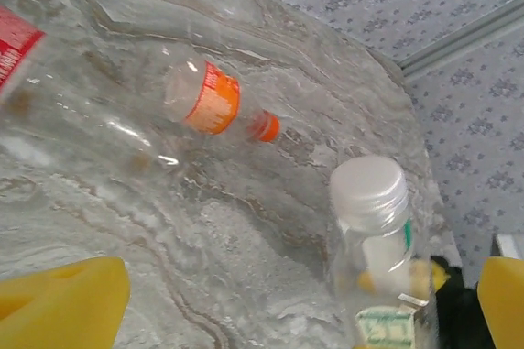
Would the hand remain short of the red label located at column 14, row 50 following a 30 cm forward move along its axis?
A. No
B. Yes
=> A
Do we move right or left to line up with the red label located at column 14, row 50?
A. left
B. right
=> A
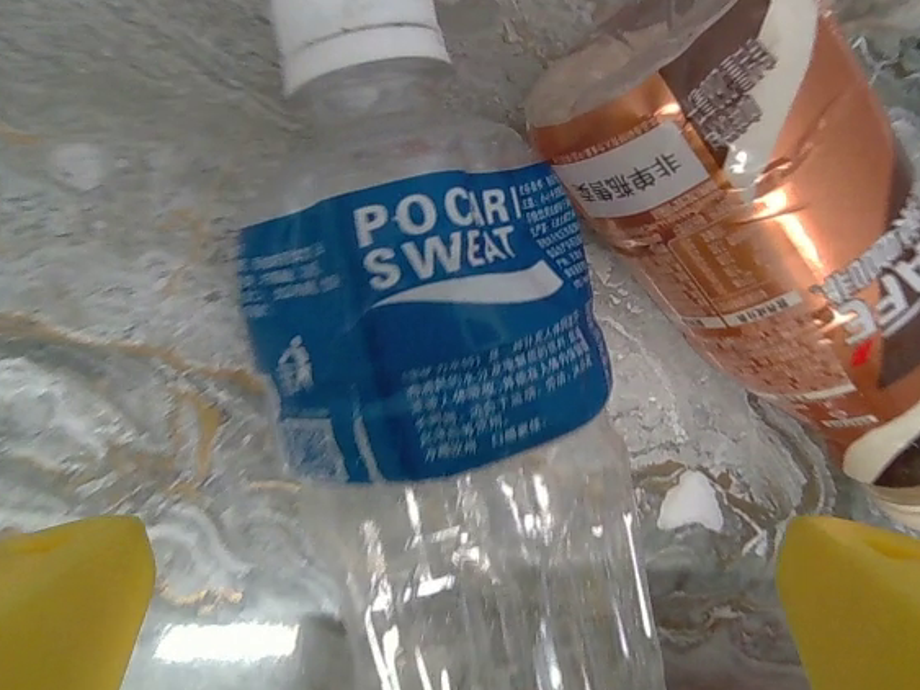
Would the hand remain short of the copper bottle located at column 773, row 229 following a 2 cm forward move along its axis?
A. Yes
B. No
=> A
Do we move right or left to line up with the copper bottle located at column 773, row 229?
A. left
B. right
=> B
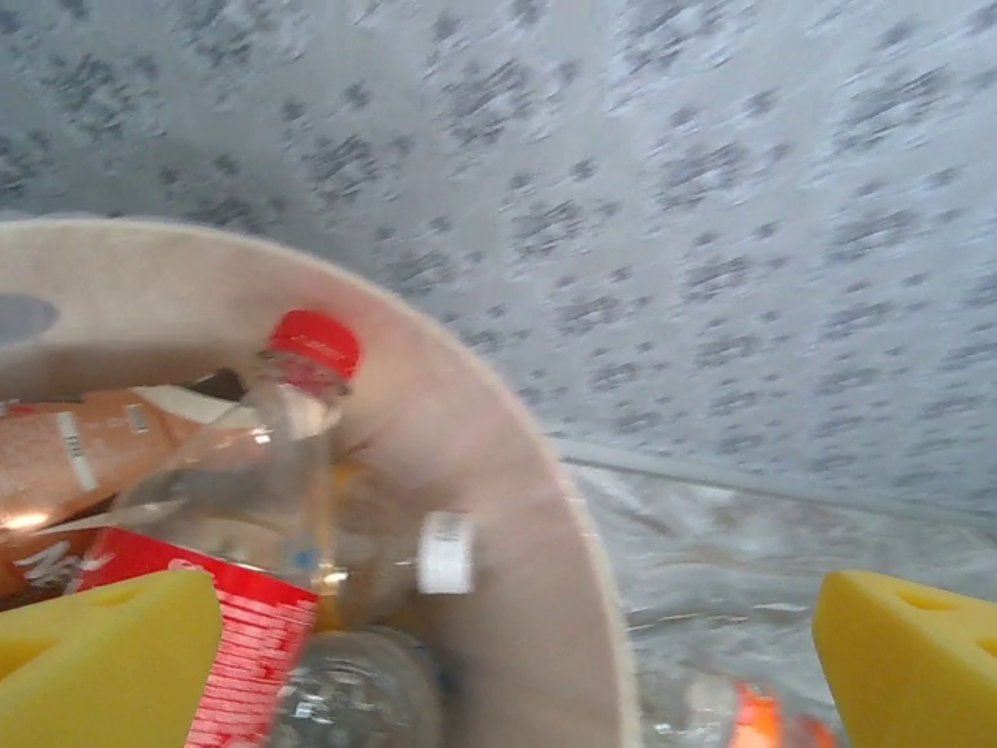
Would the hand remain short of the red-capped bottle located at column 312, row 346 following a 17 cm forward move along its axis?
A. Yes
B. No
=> B
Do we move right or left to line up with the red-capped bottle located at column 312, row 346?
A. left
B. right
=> A
